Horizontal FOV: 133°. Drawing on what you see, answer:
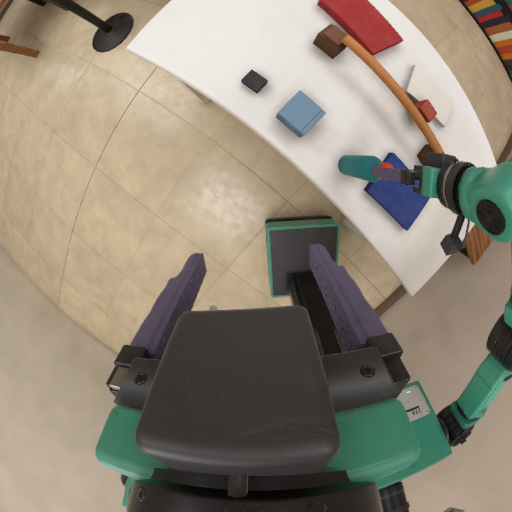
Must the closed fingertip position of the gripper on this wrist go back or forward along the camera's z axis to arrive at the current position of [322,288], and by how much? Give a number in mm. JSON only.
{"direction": "back", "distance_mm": 40}

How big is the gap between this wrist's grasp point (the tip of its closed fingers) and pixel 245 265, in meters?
1.309

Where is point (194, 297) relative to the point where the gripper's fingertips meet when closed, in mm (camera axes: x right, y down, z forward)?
(-40, 25, -32)

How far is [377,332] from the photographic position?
0.075 m

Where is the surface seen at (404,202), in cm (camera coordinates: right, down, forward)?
(42.7, -15.4, 52.0)

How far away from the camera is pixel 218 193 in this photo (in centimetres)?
126.9

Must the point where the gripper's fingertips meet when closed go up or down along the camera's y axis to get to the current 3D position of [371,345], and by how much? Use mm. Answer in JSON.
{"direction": "down", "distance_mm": 31}

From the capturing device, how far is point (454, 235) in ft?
0.678

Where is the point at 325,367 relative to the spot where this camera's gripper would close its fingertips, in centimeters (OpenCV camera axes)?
(1.9, 3.0, -11.4)

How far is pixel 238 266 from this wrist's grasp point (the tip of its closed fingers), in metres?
1.316

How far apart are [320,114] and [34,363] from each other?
2.678 metres

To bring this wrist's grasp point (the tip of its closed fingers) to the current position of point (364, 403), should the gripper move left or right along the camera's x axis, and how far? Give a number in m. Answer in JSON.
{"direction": "right", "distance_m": 0.027}

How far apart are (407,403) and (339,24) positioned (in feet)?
3.084

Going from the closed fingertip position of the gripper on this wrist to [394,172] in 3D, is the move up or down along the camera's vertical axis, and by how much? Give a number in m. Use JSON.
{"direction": "up", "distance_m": 0.124}

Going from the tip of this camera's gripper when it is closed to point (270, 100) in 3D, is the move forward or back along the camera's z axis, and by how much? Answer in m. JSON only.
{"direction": "forward", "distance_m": 0.277}

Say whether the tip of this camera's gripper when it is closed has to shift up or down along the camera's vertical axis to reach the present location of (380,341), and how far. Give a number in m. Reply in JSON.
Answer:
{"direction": "down", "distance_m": 0.030}

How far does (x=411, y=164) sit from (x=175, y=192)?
123.1 cm

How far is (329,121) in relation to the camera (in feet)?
1.523

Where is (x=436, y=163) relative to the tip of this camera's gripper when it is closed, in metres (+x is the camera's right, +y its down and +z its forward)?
(0.239, -0.124, 0.035)

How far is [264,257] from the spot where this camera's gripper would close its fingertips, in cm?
128.1
